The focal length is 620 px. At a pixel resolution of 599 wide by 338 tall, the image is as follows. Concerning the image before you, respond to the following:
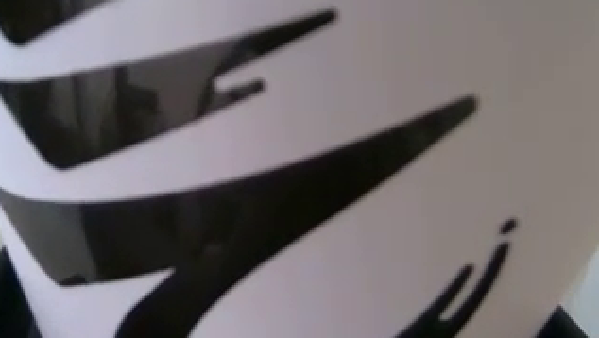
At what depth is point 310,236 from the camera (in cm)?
5.3

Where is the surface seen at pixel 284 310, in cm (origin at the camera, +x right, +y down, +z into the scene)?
(-0.1, 1.3, 5.7)

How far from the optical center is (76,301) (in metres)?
0.060

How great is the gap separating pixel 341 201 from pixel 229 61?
0.015 meters

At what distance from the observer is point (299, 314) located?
0.187 feet

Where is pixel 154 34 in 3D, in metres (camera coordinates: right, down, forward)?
(-0.011, -0.010, 0.045)

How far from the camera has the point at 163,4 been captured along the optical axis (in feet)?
0.143

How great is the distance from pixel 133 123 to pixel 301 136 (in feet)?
0.044

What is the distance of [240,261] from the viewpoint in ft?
0.176

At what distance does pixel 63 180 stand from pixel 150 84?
0.043ft

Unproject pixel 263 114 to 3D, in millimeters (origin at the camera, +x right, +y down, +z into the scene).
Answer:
(-3, -4, 47)

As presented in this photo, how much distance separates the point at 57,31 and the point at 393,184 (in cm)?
2.9

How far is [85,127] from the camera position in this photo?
4.9 cm

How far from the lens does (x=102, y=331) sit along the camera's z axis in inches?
2.39

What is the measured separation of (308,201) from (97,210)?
0.019 meters

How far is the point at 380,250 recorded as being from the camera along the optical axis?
5.4 centimetres

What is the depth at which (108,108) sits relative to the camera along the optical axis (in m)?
0.048
